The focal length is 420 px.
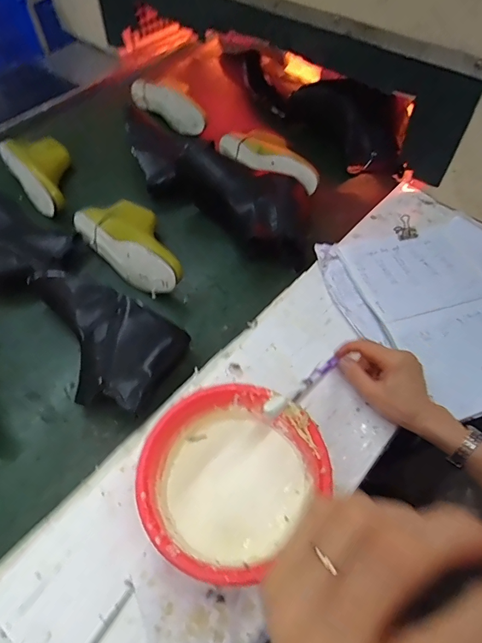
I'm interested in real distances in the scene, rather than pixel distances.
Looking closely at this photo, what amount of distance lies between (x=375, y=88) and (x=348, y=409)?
1.871 ft

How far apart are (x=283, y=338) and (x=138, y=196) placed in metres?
0.425

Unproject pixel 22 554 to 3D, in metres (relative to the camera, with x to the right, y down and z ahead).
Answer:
(-0.233, 0.248, 0.444)

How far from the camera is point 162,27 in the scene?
1.123 metres

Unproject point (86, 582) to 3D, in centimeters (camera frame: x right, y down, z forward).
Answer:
(-15.7, 26.7, 42.3)

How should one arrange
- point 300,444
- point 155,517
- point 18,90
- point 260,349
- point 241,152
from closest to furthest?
1. point 155,517
2. point 300,444
3. point 260,349
4. point 241,152
5. point 18,90

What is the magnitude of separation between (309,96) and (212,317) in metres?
0.521

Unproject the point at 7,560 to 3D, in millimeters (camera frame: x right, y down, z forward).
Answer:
(-249, 255, 446)

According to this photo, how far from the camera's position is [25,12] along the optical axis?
1.089 m

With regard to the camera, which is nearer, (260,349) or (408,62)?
(260,349)

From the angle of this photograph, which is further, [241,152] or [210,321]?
[241,152]

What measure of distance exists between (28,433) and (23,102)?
952mm

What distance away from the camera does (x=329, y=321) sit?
1.995ft

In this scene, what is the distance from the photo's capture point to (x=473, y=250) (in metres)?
0.689

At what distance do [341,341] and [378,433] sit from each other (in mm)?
131

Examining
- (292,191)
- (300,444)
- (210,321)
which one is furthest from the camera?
(292,191)

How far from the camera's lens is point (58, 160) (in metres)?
0.857

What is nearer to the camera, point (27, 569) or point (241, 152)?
point (27, 569)

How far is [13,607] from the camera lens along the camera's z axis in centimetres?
41.2

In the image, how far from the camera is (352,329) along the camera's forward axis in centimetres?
59.1

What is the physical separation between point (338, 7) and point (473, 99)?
28.2cm

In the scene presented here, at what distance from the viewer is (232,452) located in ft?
1.598

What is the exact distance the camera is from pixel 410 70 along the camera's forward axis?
666 mm
